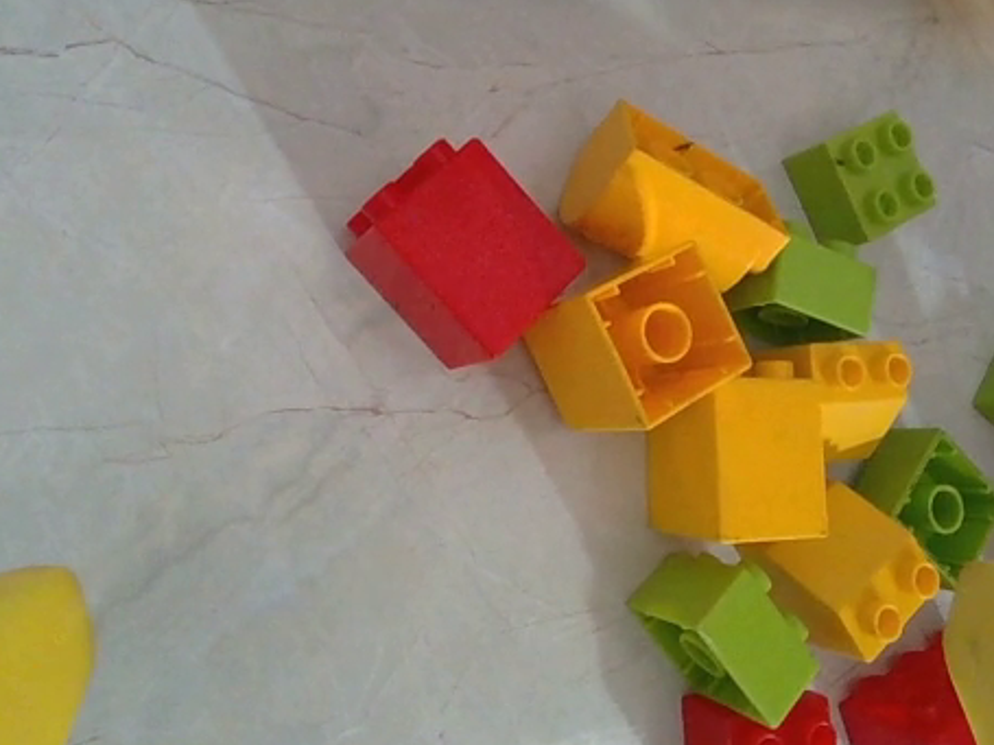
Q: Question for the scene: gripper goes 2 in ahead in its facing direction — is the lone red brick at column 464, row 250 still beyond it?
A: yes
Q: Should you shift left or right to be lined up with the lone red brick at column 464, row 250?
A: That's left.
